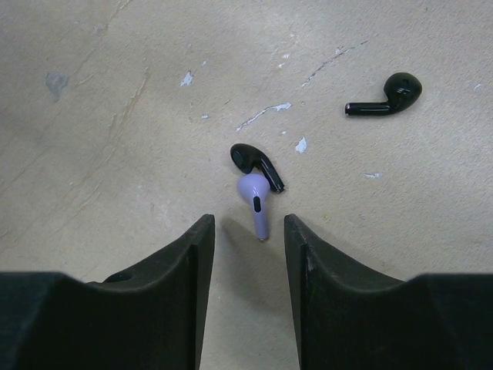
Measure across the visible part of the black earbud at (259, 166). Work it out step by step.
Real size ≈ 3.0 cm
Endpoints: (231, 148), (281, 180)
Size in pixels = √((281 - 231)² + (180 - 148)²) = 59 px
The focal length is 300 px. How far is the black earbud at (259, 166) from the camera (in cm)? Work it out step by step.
Distance from the camera = focal length · real size / size in pixels = 300 · 3.0 / 59 = 15.3 cm
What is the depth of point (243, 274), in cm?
16.0
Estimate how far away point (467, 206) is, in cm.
13.6
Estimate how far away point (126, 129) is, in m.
0.171
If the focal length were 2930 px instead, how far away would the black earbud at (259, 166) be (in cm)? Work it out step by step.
Distance from the camera = focal length · real size / size in pixels = 2930 · 3.0 / 59 = 149.0 cm
